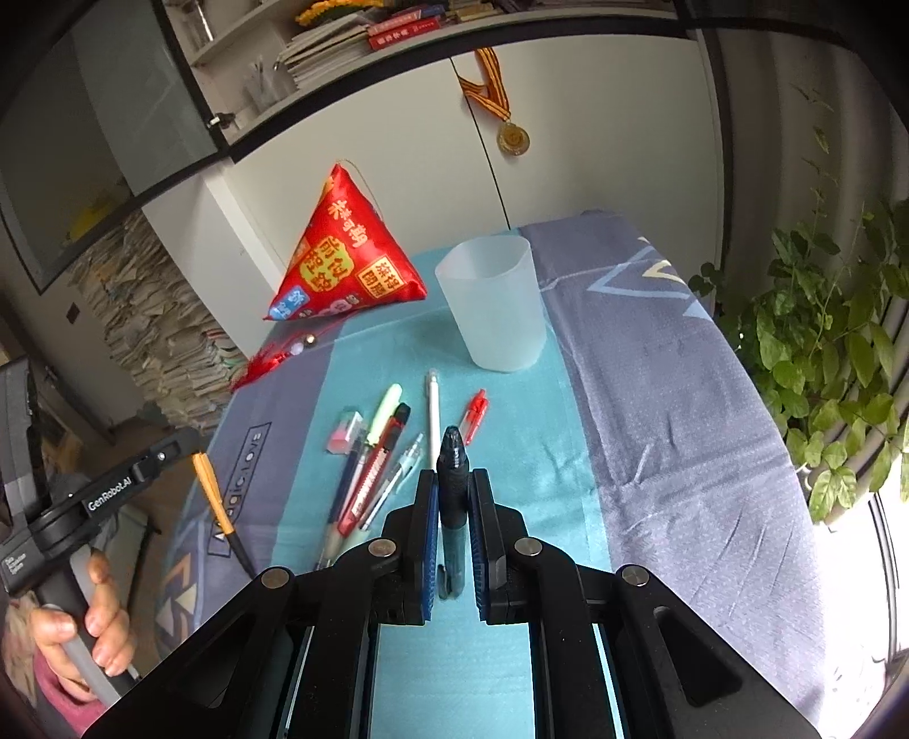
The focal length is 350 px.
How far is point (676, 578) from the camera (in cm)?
14.4
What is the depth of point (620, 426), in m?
0.225
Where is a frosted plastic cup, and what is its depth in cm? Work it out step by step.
Position in the image: (509, 342)
Edge pixels: (478, 237), (505, 372)
Size in pixels = √((505 − 478)² + (372 − 237)²) = 138 px
Actual size ≈ 11.7 cm
Depth = focal length × actual size / size in pixels = 350 × 11.7 / 138 = 29.7 cm
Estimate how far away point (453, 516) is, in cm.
11.6
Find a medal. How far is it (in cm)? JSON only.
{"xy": [512, 140], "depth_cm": 52.2}
